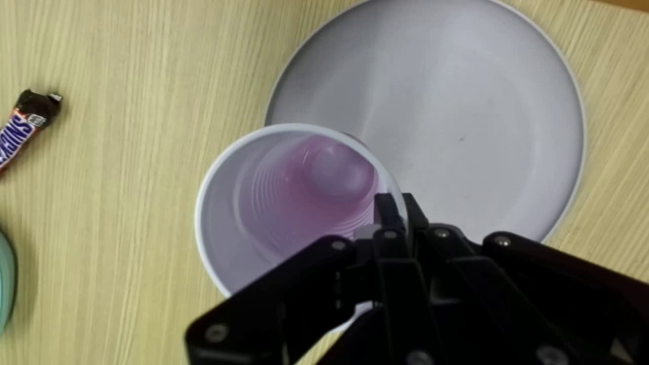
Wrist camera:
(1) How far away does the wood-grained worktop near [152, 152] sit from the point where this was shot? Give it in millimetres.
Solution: 359 millimetres, roughly.
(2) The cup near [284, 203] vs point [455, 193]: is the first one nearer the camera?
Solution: Yes.
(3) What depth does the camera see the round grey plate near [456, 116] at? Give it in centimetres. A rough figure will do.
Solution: Depth: 31 centimetres.
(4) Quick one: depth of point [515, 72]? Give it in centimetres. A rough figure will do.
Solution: That's 30 centimetres.
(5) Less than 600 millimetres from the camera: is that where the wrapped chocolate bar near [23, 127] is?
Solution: Yes.
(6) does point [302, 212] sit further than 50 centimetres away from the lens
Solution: No.
